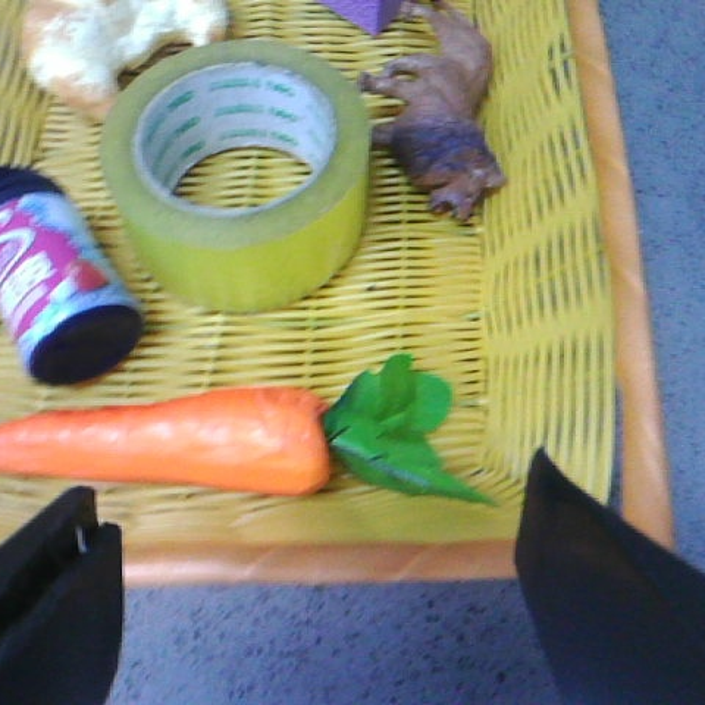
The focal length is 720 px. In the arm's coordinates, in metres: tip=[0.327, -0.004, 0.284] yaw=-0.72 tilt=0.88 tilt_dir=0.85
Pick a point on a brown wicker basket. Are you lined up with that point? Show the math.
Brown wicker basket: at (519, 301)
Where the gripper would land if lowered vertically: (321, 654)
Error right in the image ≈ 0.084 m
Error up in the image ≈ 0.127 m
Image right, in the arm's axes = (cos(yaw), sin(yaw)) = (cos(-0.72), sin(-0.72)) = (0.752, -0.659)
Image up, in the arm's axes = (-sin(yaw), cos(yaw)) = (0.659, 0.752)
Move = error right · image right + error up · image up = 0.084 · (0.752, -0.659) + 0.127 · (0.659, 0.752) = (0.147, 0.040) m
Goal = tip + move = (0.327, -0.004) + (0.147, 0.040) = (0.474, 0.036) m
Length of the move = √(0.147² + 0.040²) = 0.152 m
Lined up (within 0.02 m)? 0.152 ≥ 0.02, so no
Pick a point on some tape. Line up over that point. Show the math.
Tape: at (212, 99)
Where the gripper would land if lowered vertically: (321, 654)
Error right in the image ≈ -0.043 m
Error up in the image ≈ 0.228 m
Image right, in the arm's axes = (cos(yaw), sin(yaw)) = (cos(-0.72), sin(-0.72)) = (0.752, -0.659)
Image up, in the arm's axes = (-sin(yaw), cos(yaw)) = (0.659, 0.752)
Move = error right · image right + error up · image up = -0.043 · (0.752, -0.659) + 0.228 · (0.659, 0.752) = (0.118, 0.200) m
Goal = tip + move = (0.327, -0.004) + (0.118, 0.200) = (0.445, 0.196) m
Length of the move = √(0.118² + 0.200²) = 0.232 m
Already lined up (within 0.02 m)? 0.232 ≥ 0.02, so no
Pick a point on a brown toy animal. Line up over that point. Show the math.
Brown toy animal: at (434, 138)
Where the gripper would land if lowered vertically: (321, 654)
Error right in the image ≈ 0.056 m
Error up in the image ≈ 0.205 m
Image right, in the arm's axes = (cos(yaw), sin(yaw)) = (cos(-0.72), sin(-0.72)) = (0.752, -0.659)
Image up, in the arm's axes = (-sin(yaw), cos(yaw)) = (0.659, 0.752)
Move = error right · image right + error up · image up = 0.056 · (0.752, -0.659) + 0.205 · (0.659, 0.752) = (0.177, 0.117) m
Goal = tip + move = (0.327, -0.004) + (0.177, 0.117) = (0.504, 0.113) m
Length of the move = √(0.177² + 0.117²) = 0.212 m
Already lined up (within 0.02 m)? 0.212 ≥ 0.02, so no
